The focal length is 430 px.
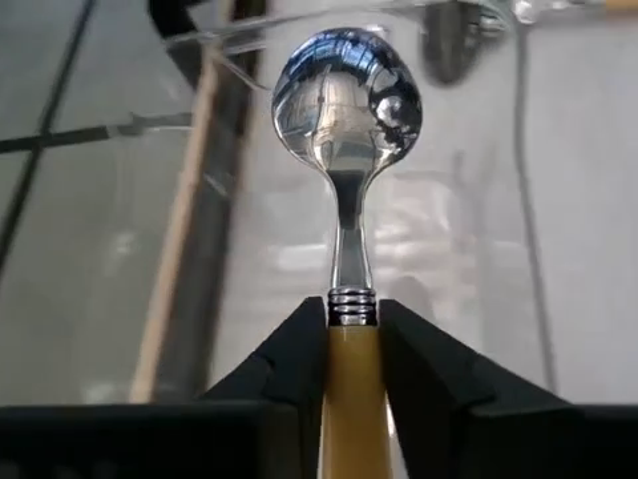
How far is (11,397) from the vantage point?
45.95 inches

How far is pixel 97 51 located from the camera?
1.698 m

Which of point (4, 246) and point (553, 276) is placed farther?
point (4, 246)

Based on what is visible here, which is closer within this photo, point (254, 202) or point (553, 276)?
point (553, 276)

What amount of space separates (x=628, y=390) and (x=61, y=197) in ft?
5.252

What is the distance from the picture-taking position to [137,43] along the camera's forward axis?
164.5 centimetres

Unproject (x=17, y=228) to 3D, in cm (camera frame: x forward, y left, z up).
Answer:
(142.1, 101.6, 3.8)

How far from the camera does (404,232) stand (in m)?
0.245

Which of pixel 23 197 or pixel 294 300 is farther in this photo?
pixel 23 197

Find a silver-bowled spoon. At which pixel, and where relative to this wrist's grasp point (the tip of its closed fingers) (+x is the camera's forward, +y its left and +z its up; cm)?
(346, 91), offset (0.1, 0.1, 5.8)

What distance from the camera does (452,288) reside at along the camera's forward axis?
226 mm

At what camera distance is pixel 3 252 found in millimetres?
1398

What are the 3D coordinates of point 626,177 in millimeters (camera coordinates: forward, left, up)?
(226, -161, 32)

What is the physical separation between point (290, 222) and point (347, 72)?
0.523ft

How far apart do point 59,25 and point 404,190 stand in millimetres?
2189

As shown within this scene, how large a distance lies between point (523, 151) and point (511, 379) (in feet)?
0.701

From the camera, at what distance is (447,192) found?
24.9 centimetres

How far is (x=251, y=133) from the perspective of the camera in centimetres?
30.3
